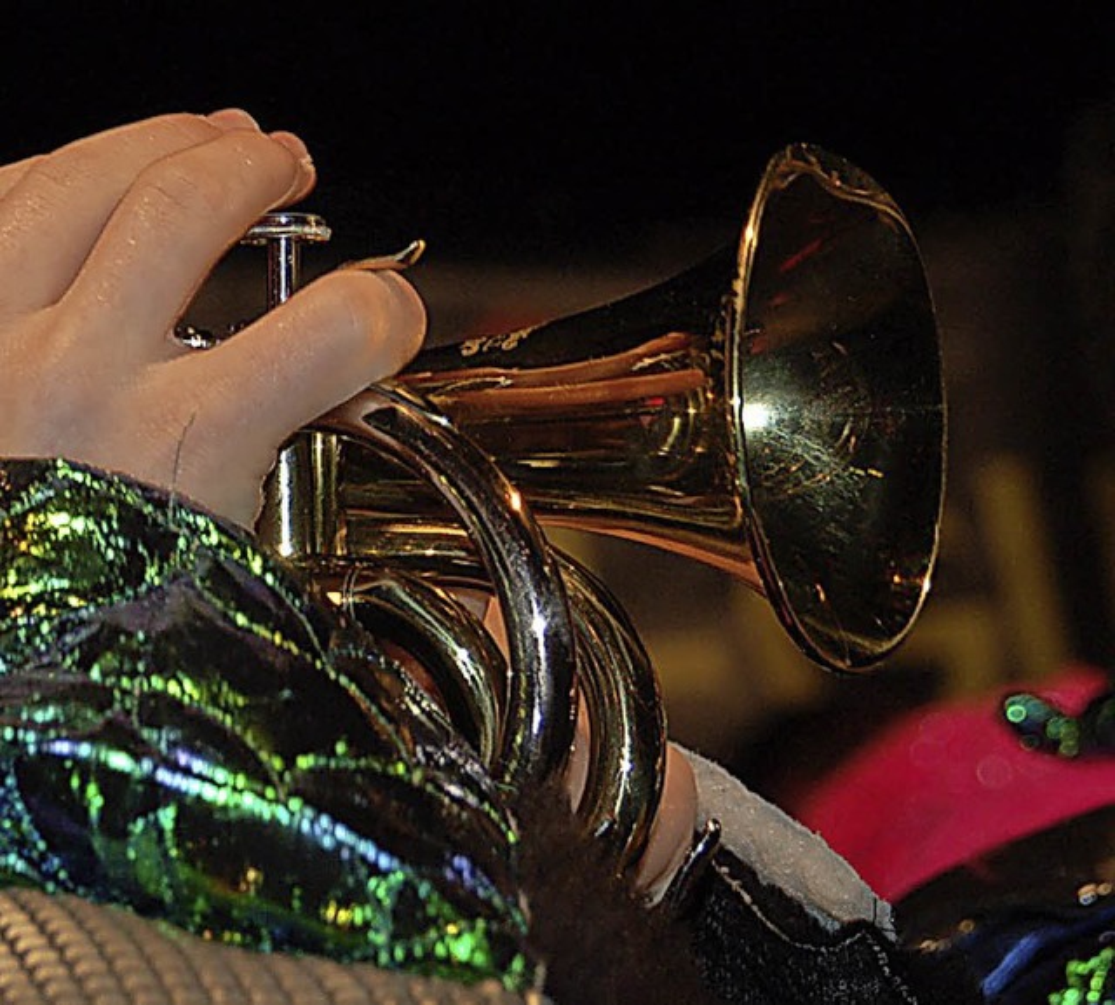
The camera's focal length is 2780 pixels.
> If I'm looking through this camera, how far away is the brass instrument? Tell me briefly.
From where the picture was taken, the brass instrument is about 54 cm away.
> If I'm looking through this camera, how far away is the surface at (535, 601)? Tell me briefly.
From where the picture was taken, the surface at (535, 601) is about 46 cm away.
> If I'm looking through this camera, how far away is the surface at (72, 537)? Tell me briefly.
From where the picture was taken, the surface at (72, 537) is about 35 cm away.
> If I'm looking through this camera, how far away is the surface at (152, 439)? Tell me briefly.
From where the picture was taken, the surface at (152, 439) is about 40 cm away.
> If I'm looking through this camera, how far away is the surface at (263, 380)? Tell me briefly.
From where the picture was taken, the surface at (263, 380) is about 41 cm away.
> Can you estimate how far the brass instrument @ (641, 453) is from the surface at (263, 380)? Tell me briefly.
Straight-line distance, the surface at (263, 380) to the brass instrument @ (641, 453): 14 cm.
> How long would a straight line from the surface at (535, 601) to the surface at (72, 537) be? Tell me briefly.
The surface at (535, 601) and the surface at (72, 537) sit about 13 cm from each other.
